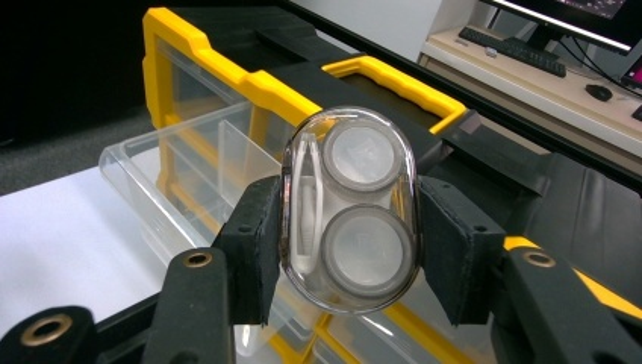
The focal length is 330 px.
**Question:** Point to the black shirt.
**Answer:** No black shirt visible

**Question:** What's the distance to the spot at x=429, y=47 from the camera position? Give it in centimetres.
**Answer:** About 120.3 cm

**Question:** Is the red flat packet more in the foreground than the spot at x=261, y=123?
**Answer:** Not found

